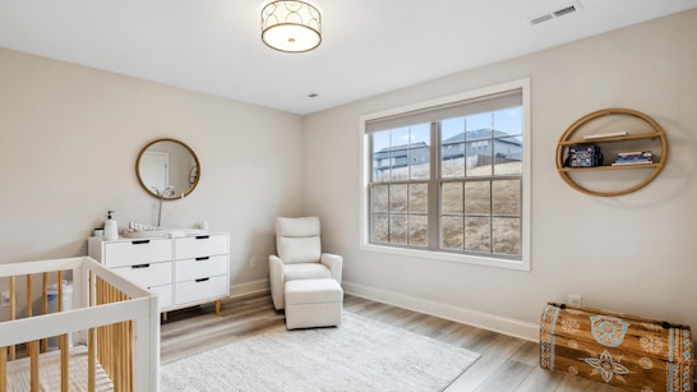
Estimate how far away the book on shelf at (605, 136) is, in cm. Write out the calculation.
Edge pixels: (582, 137), (628, 133)
Physical size ≈ 32.7 cm
Size in pixels = √((628 - 582)² + (137 - 133)²) = 46 px
Focal length ≈ 350 px
Depth = focal length · physical size / size in pixels = 350 · 32.7 / 46 = 248.8 cm
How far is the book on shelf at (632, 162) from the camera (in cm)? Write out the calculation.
Edge pixels: (612, 163), (653, 161)
Physical size ≈ 27.4 cm
Size in pixels = √((653 - 612)² + (163 - 161)²) = 41 px
Depth = focal length · physical size / size in pixels = 350 · 27.4 / 41 = 233.9 cm
